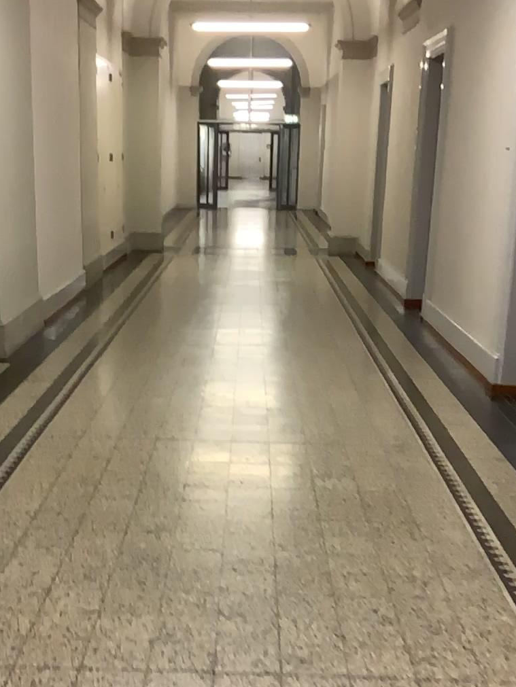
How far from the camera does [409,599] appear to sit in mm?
3737

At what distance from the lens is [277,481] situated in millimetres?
4937

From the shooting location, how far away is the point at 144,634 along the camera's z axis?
337cm

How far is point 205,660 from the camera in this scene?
3.22 m

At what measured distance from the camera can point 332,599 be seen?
371 cm

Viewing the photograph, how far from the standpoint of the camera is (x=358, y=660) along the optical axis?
325 centimetres

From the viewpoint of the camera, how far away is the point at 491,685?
312 centimetres
